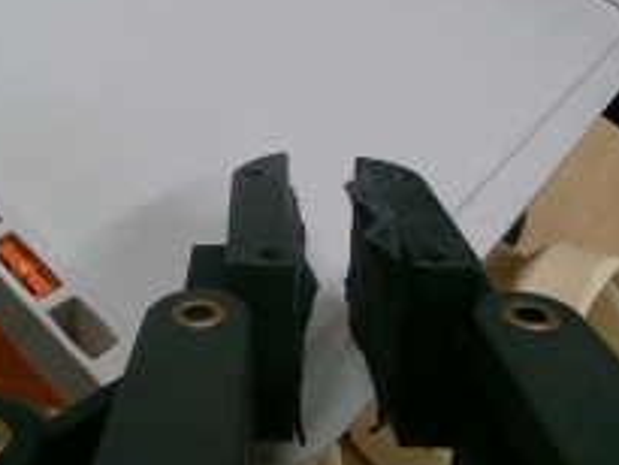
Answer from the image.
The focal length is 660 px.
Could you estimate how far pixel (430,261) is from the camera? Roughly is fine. About 0.08 m.
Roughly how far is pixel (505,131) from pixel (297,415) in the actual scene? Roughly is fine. ~0.11 m
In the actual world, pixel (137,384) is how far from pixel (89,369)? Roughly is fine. Straight line: 0.02 m.
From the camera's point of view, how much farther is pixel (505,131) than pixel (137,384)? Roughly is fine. Just about 0.10 m.
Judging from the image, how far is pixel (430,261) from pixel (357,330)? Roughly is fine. ~0.02 m
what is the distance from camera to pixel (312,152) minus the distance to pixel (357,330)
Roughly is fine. Depth difference is 0.03 m.
